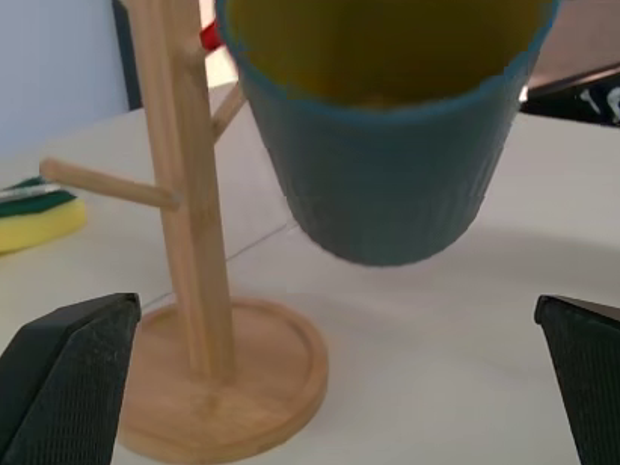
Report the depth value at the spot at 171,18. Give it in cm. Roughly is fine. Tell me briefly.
From the viewpoint of this photo, the spot at 171,18 is 23 cm away.

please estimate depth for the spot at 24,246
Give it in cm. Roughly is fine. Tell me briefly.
The estimated depth of the spot at 24,246 from the camera is 45 cm.

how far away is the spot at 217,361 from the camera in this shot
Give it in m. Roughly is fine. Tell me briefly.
The spot at 217,361 is at a depth of 0.30 m.

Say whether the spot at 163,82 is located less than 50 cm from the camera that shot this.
Yes

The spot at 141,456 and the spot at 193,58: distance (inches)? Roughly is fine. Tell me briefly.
The real-world distance between the spot at 141,456 and the spot at 193,58 is approximately 7 in.

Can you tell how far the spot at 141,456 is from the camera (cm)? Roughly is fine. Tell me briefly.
The z-distance from the camera to the spot at 141,456 is 27 cm.

